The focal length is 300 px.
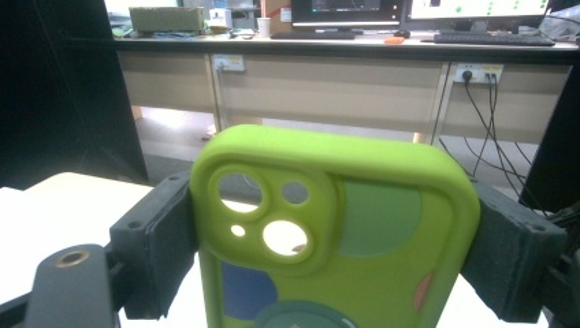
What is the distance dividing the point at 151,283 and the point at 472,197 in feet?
0.263

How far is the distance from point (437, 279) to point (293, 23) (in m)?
1.841

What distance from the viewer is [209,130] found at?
236.4cm

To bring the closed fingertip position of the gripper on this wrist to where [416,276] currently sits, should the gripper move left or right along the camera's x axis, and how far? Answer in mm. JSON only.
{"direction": "right", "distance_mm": 27}

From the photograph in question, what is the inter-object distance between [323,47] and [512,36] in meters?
0.883

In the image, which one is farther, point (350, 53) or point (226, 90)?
point (226, 90)

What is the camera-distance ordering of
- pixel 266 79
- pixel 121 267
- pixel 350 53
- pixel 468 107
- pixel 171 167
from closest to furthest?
1. pixel 121 267
2. pixel 350 53
3. pixel 468 107
4. pixel 266 79
5. pixel 171 167

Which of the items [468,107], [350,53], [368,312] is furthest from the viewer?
[468,107]

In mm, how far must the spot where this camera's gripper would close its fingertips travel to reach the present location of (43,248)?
448

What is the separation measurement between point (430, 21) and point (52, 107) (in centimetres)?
186.7

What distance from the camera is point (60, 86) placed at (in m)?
1.275

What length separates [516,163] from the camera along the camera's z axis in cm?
161.0

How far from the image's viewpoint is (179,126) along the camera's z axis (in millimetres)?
2458

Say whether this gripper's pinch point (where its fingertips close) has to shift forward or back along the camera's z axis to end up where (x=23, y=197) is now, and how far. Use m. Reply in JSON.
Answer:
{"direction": "forward", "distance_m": 0.378}

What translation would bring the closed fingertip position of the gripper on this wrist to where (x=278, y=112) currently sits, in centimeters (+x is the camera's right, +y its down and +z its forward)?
(-7.4, -29.6, 155.3)

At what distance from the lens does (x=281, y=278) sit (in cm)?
9.0

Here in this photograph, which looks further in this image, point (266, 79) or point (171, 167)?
point (171, 167)

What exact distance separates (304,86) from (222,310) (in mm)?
1518

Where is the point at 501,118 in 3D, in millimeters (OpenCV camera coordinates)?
(940, -206, 1313)

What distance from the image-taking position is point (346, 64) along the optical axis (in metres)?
1.424

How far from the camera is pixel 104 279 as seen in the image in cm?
5.5

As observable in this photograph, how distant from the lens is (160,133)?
7.741ft

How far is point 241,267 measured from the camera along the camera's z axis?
0.297 ft

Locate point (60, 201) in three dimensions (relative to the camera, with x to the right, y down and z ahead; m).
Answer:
(-0.373, 0.061, 0.480)

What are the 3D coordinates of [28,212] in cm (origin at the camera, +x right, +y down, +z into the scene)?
(-40.6, 7.5, 45.7)

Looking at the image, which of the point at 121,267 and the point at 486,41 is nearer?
the point at 121,267

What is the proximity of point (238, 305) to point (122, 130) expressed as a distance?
151.4 centimetres
